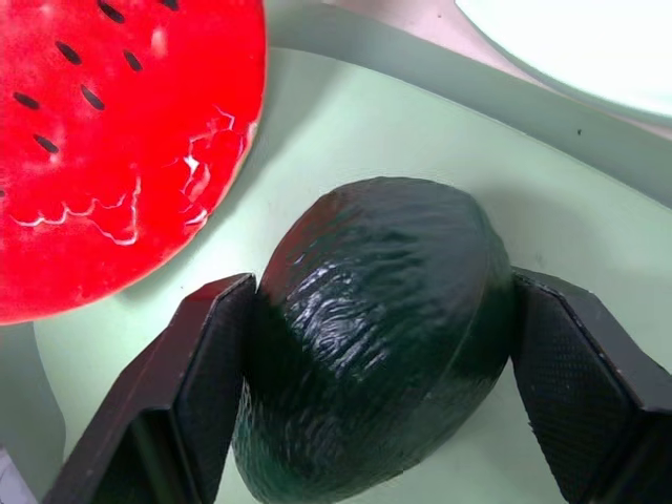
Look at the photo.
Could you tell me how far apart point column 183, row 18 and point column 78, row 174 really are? Approximately 5.4 cm.
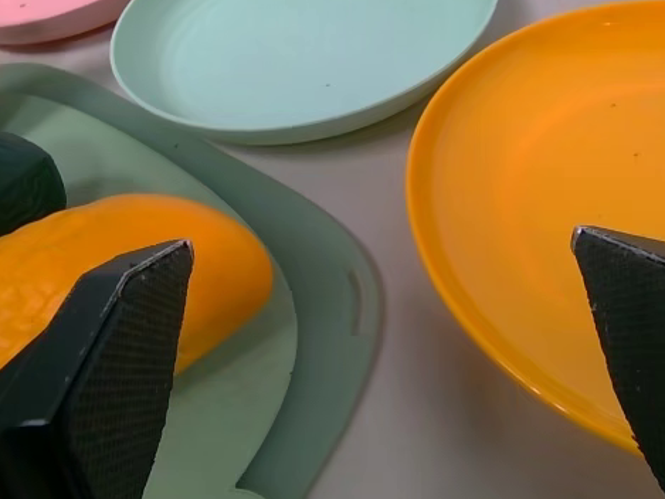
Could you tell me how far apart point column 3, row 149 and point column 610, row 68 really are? Approximately 23.6 cm.
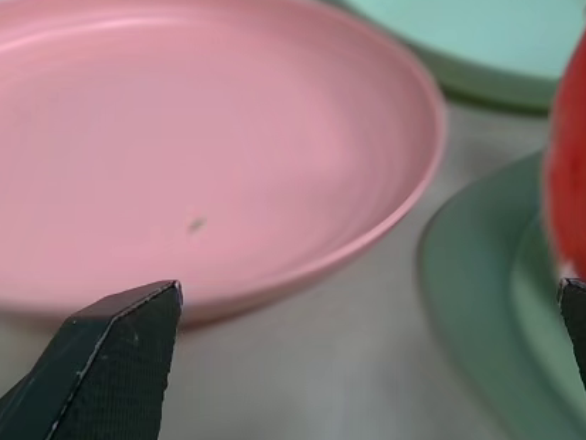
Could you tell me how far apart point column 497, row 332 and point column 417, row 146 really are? Approximately 7.1 cm.
